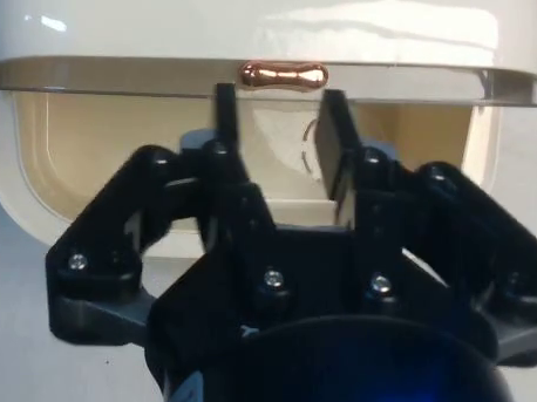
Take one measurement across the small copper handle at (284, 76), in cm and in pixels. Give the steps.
Actual size ≈ 4.4 cm
Opposite edges: (239, 74), (327, 78)
Size in pixels = √((327 - 239)² + (78 - 74)²) = 88 px
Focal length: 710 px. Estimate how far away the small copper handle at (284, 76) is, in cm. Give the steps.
Distance = focal length · actual size / size in pixels = 710 · 4.4 / 88 = 35.5 cm
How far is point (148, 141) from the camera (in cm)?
62.0
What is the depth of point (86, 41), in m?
0.35
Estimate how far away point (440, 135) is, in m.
0.53
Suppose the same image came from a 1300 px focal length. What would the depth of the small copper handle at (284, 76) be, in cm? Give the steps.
Distance = focal length · actual size / size in pixels = 1300 · 4.4 / 88 = 65.0 cm
